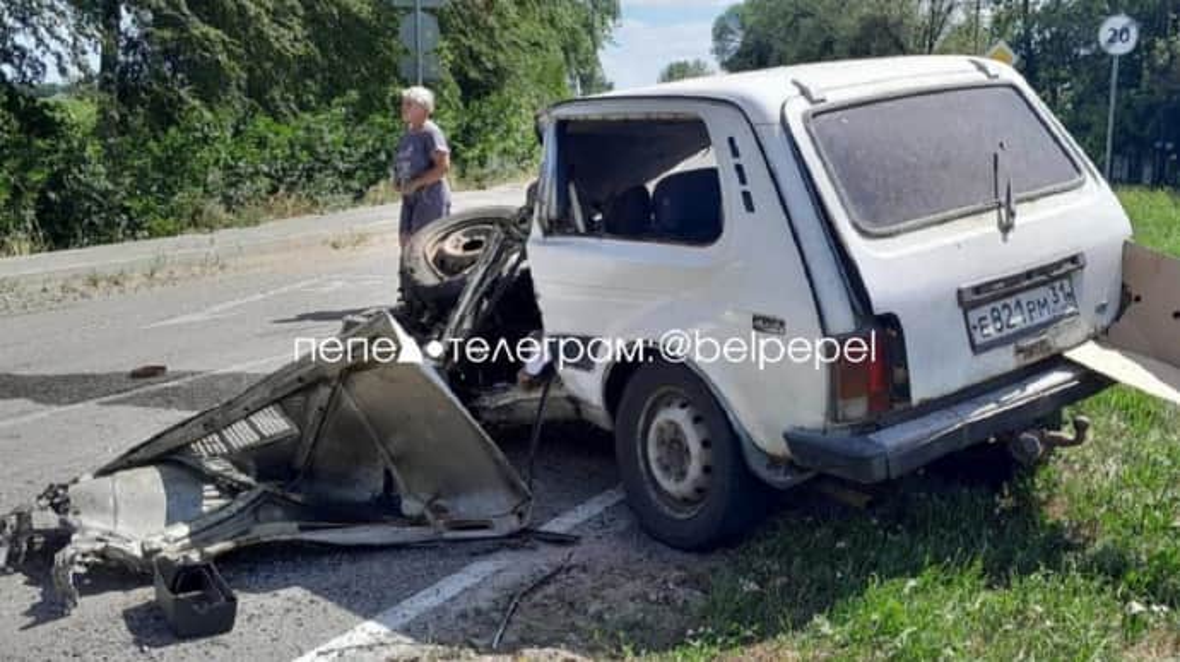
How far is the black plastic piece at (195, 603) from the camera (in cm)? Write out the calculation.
Opposite edges: (155, 598), (238, 598)
Actual span ≈ 29.6 cm
Span in the image = 238 - 155 = 83 px
Focal length ≈ 1170 px
Distance = focal length * actual span / span in the image = 1170 * 29.6 / 83 = 417.3 cm
